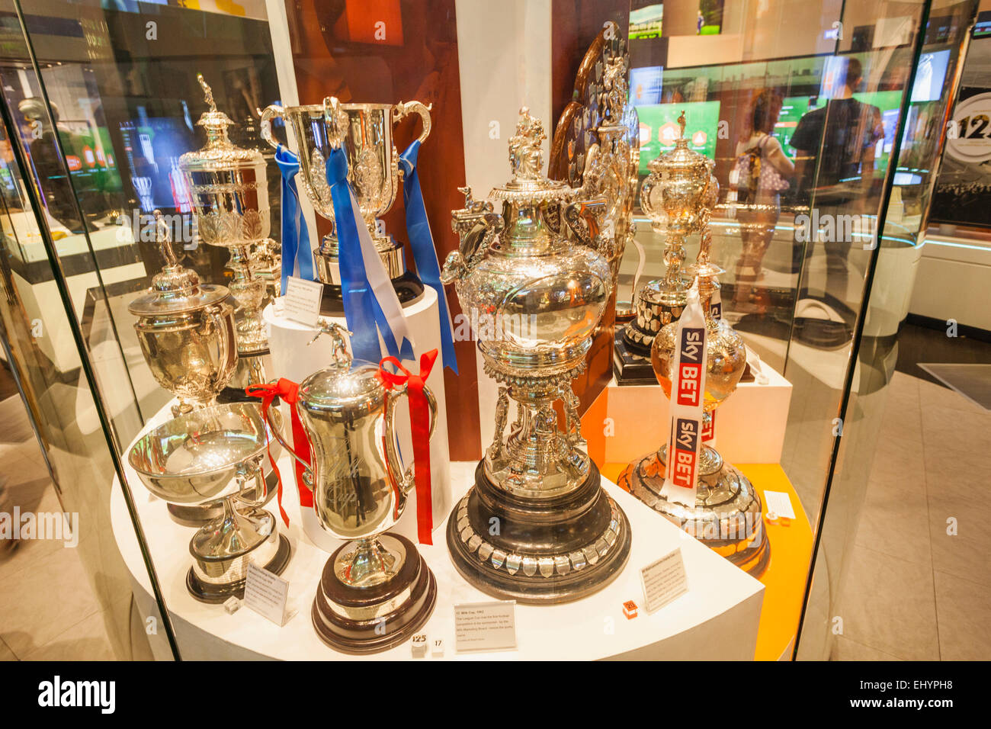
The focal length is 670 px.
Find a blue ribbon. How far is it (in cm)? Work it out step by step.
Position in the image: (425, 248)
Endpoints: (407, 147), (455, 373)
Span in pixels = √((455 − 407)² + (373 − 147)²) = 231 px
True span ≈ 51.1 cm
Depth = focal length × true span ÷ span in pixels = 670 × 51.1 ÷ 231 = 148.2 cm
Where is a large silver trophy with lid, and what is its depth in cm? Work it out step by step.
Position in the image: (533, 373)
Endpoints: (525, 111), (541, 599)
Span in pixels = √((541 − 525)² + (599 − 111)²) = 488 px
True span ≈ 91.8 cm
Depth = focal length × true span ÷ span in pixels = 670 × 91.8 ÷ 488 = 126.0 cm
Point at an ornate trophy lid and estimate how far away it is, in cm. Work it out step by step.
Position in the image: (174, 284)
Endpoints: (155, 211), (185, 312)
Span in pixels = √((185 − 155)² + (312 − 211)²) = 105 px
True span ≈ 20.2 cm
Depth = focal length × true span ÷ span in pixels = 670 × 20.2 ÷ 105 = 128.9 cm
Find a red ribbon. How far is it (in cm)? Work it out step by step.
Position in the image: (418, 435)
Endpoints: (420, 355), (428, 544)
Span in pixels = √((428 − 420)² + (544 − 355)²) = 189 px
True span ≈ 32.3 cm
Depth = focal length × true span ÷ span in pixels = 670 × 32.3 ÷ 189 = 114.5 cm
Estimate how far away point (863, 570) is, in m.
2.026
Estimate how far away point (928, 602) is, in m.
1.911
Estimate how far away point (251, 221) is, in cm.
170.4
